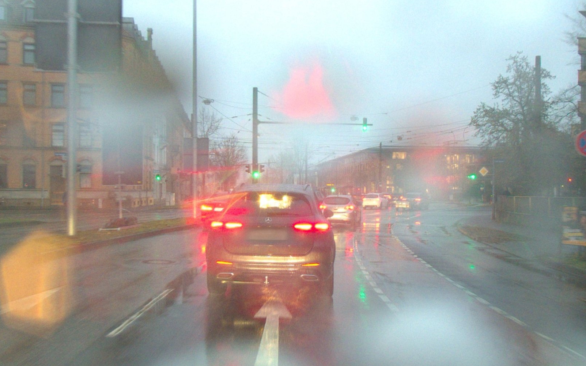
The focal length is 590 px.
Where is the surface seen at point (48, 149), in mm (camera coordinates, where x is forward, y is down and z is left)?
(51743, -2818, 21597)

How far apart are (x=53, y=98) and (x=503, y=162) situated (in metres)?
38.2

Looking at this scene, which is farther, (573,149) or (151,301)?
(573,149)

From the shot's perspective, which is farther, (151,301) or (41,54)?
(41,54)

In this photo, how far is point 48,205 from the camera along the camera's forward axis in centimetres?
5165

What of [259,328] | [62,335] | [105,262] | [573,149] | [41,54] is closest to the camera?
[62,335]

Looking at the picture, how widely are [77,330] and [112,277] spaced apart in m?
3.75

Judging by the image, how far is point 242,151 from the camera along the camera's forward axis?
7687 millimetres

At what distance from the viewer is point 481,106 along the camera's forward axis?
38.5m

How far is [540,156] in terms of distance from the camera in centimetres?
1401

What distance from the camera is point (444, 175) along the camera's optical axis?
36.4 m

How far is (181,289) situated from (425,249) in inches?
442

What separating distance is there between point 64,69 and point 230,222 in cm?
1126

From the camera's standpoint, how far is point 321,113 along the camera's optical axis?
771 centimetres

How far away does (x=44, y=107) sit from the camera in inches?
2036

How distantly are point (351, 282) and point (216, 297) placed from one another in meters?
1.77

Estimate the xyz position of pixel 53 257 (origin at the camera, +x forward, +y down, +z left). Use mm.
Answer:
(12458, 1515, 5104)

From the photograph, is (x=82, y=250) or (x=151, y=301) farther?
(x=82, y=250)

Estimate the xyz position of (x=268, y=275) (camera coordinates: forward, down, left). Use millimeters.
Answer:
(7638, 1146, 313)

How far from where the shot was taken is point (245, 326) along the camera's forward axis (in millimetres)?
7544

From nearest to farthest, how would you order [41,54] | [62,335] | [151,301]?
1. [62,335]
2. [151,301]
3. [41,54]

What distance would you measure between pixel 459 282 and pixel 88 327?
6442mm

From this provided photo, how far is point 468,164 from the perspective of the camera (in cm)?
3605
